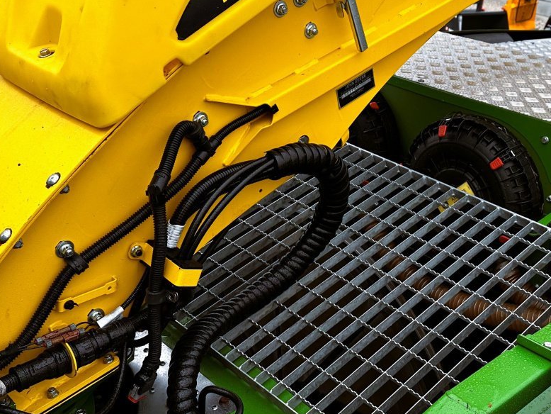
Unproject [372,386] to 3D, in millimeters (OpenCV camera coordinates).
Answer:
(274, 504, 2304)

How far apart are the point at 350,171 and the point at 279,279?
3.04 feet

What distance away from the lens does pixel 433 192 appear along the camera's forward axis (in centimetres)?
311

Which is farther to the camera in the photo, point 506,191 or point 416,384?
point 506,191

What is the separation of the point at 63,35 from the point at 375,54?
36.5 inches

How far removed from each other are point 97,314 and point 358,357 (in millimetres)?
769

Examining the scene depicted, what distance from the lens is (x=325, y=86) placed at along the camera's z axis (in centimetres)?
232

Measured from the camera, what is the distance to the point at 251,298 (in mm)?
2517

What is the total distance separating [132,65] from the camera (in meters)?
1.87

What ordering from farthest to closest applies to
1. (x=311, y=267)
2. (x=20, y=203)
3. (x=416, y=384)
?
(x=311, y=267) → (x=416, y=384) → (x=20, y=203)

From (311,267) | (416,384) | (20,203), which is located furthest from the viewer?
(311,267)

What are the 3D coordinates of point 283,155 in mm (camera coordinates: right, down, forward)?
(24, -138, 2203)

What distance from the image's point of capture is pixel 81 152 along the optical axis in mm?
1922

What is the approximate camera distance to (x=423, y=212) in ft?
9.78

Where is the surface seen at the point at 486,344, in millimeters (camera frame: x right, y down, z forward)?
(631, 410, 2417)

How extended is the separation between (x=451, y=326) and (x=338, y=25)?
3.29 ft

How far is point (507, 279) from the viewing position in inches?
104

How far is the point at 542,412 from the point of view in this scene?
6.55 feet

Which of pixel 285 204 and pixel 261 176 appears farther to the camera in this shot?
pixel 285 204

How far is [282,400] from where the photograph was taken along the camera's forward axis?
91.4 inches

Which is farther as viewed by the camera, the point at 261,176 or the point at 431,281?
the point at 431,281

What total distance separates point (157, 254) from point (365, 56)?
87 cm

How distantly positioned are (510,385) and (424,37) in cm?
119
